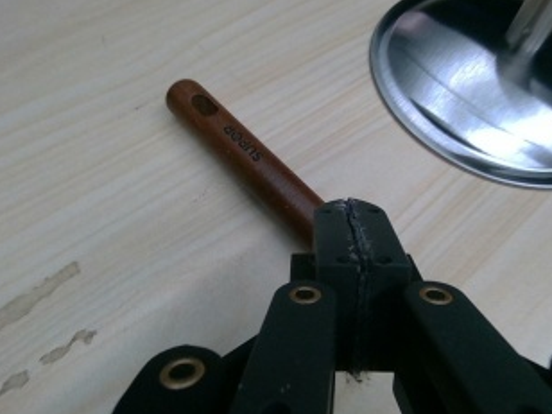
Work out how far the brown handle is from the camera's viewpoint. Tell me briefly. The brown handle is at a depth of 159 mm.
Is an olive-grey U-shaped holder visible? no
Estimate the distance that separates the point at (13,325) and the point at (366,321). Answer in a sentence. The 3D distance between the point at (13,325) and the point at (366,321) comes to 133 mm.
